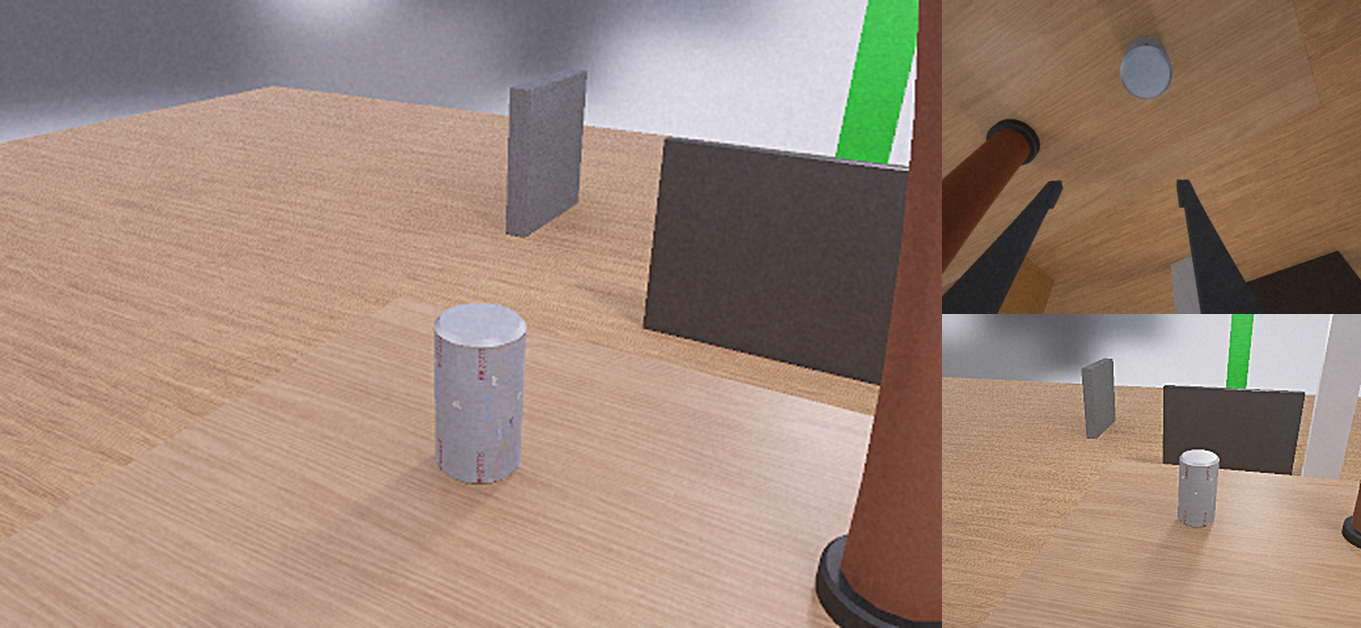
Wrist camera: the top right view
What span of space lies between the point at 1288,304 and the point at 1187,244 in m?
0.722

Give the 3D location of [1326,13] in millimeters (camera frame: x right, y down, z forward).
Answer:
(710, -583, 1094)

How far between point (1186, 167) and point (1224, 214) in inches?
46.67

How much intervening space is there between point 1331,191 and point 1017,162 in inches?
66.06

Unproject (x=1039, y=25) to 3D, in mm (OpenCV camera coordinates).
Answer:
(-173, -202, 414)

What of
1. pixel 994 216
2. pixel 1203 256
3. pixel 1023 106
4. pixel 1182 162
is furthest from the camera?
pixel 994 216

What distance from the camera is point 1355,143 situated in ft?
4.567

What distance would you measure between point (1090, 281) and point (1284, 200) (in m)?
1.413

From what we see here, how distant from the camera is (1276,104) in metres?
0.482

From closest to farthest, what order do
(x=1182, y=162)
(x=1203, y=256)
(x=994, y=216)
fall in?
(x=1203, y=256), (x=1182, y=162), (x=994, y=216)

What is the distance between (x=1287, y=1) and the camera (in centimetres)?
40.2

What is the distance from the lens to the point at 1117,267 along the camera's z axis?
1849 millimetres

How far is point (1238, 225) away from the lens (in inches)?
65.75

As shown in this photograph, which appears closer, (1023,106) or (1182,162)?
(1023,106)

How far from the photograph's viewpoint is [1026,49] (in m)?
0.431

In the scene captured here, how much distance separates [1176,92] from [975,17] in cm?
33.2

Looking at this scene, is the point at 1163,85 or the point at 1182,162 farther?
the point at 1182,162

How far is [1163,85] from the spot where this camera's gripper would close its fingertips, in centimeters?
22.3

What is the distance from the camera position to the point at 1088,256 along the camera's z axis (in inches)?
70.43

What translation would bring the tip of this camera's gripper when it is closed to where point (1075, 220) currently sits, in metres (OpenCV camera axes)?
(-0.155, 0.130, 0.467)

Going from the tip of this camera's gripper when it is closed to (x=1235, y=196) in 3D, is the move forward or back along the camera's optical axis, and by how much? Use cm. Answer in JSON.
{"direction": "forward", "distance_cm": 141.0}

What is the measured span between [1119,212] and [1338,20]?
140.5 centimetres

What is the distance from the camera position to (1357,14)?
3.597 ft

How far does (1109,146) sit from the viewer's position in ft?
1.705

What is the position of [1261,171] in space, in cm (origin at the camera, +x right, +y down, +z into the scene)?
(60.1, 7.8, 147.0)

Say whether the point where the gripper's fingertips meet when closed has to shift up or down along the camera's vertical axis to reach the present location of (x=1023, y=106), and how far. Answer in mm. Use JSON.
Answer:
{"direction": "up", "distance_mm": 105}
